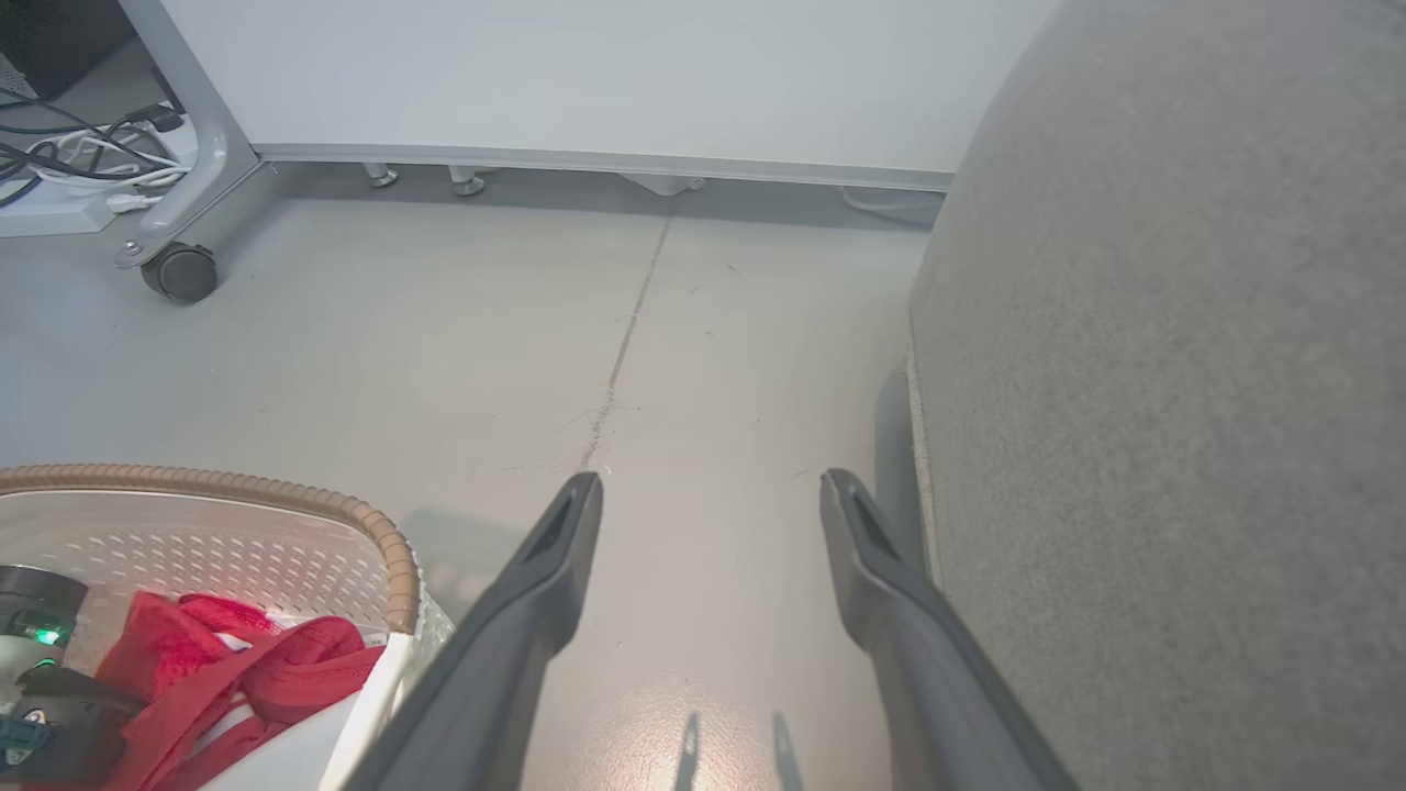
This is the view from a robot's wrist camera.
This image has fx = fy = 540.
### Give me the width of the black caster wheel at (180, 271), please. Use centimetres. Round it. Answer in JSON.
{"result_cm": 6}

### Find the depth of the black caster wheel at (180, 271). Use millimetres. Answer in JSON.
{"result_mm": 516}

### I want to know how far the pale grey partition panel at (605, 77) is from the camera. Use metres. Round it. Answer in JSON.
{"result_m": 0.50}

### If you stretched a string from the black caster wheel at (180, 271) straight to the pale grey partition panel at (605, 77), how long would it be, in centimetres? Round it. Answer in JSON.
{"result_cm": 46}

